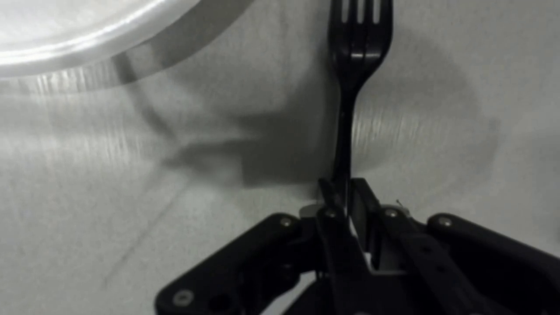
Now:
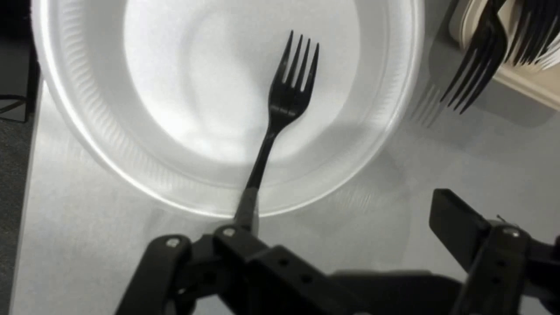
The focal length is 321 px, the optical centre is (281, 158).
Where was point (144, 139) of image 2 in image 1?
out of view
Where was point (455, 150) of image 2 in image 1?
out of view
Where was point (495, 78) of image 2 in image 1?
out of view
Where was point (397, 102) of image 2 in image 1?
out of view
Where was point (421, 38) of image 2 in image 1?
out of view
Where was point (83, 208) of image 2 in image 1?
out of view
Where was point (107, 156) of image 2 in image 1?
out of view
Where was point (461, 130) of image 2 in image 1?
out of view
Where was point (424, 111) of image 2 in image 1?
out of view
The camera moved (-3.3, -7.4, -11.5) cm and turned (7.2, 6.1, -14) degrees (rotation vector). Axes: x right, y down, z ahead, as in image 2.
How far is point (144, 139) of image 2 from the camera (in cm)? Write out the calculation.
Match in image 1: out of view, so can't triangulate
Estimated depth ≈ 20.5 cm
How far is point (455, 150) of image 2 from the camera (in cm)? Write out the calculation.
Match in image 1: out of view, so can't triangulate
Estimated depth ≈ 28.9 cm
